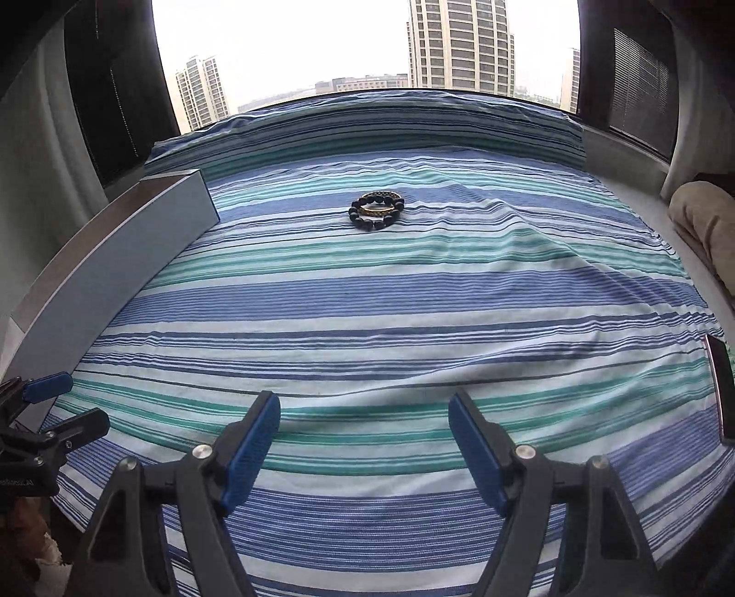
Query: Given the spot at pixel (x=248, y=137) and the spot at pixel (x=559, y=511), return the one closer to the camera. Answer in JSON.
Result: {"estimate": "spot at pixel (x=559, y=511)"}
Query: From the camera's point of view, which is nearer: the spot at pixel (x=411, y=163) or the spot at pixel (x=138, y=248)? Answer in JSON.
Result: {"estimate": "spot at pixel (x=138, y=248)"}
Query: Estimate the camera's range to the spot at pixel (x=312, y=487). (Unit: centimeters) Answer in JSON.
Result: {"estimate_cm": 15.6}
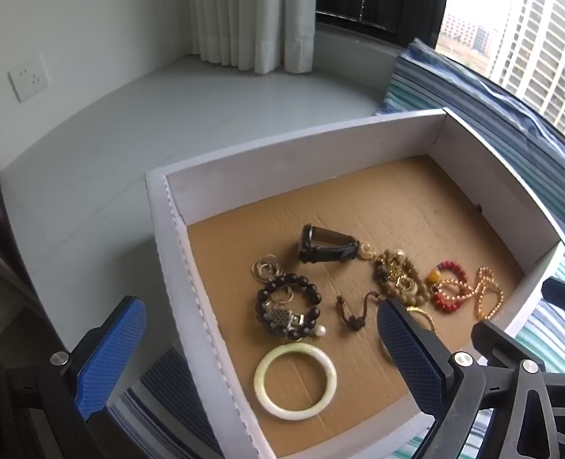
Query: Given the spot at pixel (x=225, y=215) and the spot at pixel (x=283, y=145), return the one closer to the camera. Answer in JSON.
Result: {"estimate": "spot at pixel (x=283, y=145)"}
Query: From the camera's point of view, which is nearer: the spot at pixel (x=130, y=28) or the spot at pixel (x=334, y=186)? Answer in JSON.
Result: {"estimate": "spot at pixel (x=334, y=186)"}
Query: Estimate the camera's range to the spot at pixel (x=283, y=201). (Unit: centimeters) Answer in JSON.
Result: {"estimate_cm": 37.1}
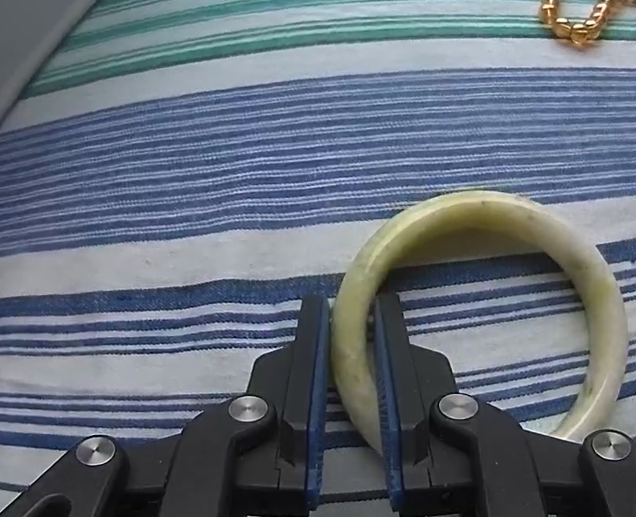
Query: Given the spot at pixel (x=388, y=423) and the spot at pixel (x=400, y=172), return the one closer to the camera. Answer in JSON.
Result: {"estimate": "spot at pixel (x=388, y=423)"}
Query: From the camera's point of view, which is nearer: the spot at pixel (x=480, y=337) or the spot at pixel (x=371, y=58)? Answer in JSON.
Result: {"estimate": "spot at pixel (x=480, y=337)"}
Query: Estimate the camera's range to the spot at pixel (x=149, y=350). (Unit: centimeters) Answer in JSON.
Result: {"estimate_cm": 13.1}
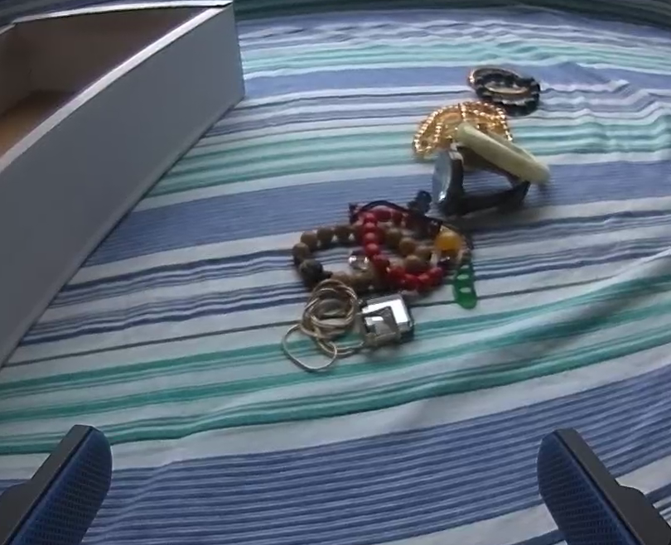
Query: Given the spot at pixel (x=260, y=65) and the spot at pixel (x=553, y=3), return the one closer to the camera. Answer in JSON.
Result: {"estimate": "spot at pixel (x=260, y=65)"}
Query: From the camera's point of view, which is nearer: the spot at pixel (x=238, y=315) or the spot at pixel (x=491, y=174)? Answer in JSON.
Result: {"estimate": "spot at pixel (x=238, y=315)"}
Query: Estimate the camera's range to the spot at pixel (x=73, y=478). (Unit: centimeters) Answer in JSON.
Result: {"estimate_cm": 8.8}
